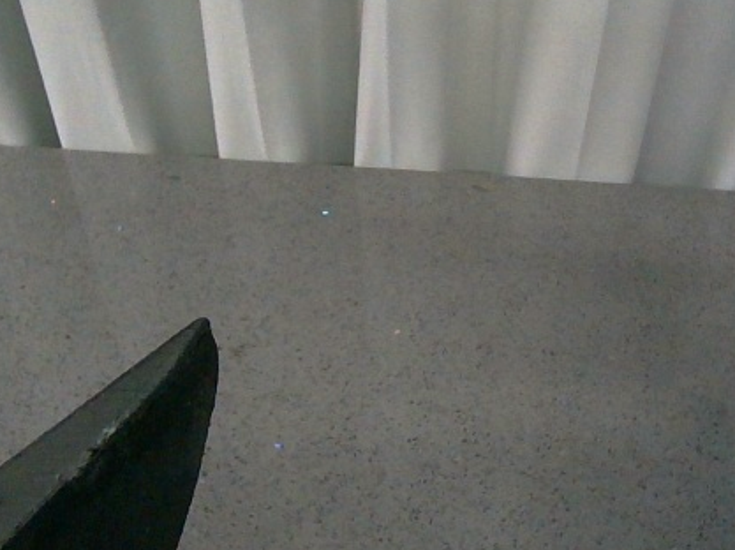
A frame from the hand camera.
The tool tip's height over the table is 26cm.
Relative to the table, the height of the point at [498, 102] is 7cm.
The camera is 33cm above the table.
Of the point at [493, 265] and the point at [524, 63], the point at [524, 63] is higher.
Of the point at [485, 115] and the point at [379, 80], the point at [379, 80] is higher.
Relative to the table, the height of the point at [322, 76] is 8cm.
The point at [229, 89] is 8cm above the table.
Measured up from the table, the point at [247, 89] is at 8cm.
